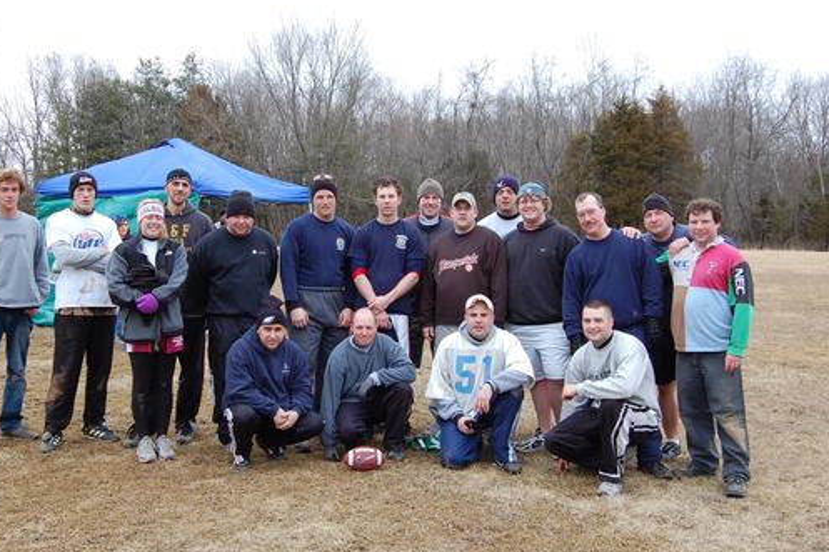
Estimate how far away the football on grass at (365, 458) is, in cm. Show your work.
Edges: (342, 459), (384, 459)
True size ≈ 26.2 cm
Size in the image = 384 − 342 = 42 px
Focal length ≈ 760 px
Distance from the camera = focal length × true size / size in the image = 760 × 26.2 / 42 = 474.1 cm
